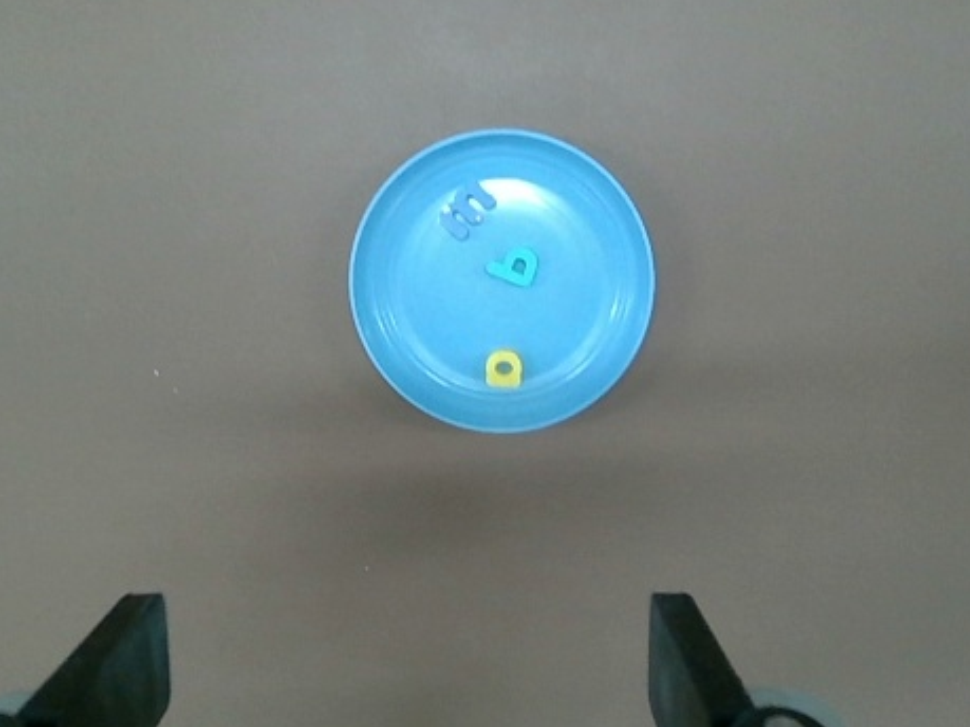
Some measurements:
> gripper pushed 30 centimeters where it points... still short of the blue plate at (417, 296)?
yep
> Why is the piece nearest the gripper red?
It isn't red; the piece nearest the gripper is yellow.
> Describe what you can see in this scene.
A round blue plate sits on a plain brownish-grey surface with three small letter-shaped pieces in it, one blue, one teal and one yellow. Two dark gripper fingers are visible at the bottom corners of the view.
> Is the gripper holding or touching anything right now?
No, the gripper is open and there is nothing between its fingers.
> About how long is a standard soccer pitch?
About 105 metres
